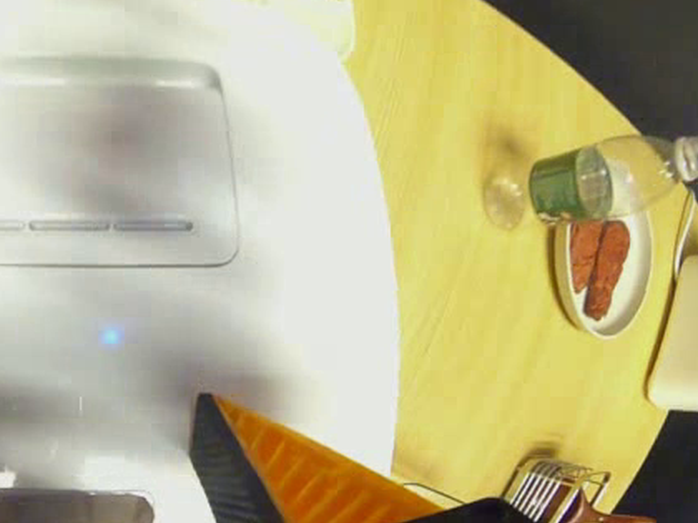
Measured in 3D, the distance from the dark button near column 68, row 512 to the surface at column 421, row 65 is 19 inches.
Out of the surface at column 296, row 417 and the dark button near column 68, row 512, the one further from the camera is the surface at column 296, row 417.
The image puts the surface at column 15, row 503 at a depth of 5 inches.
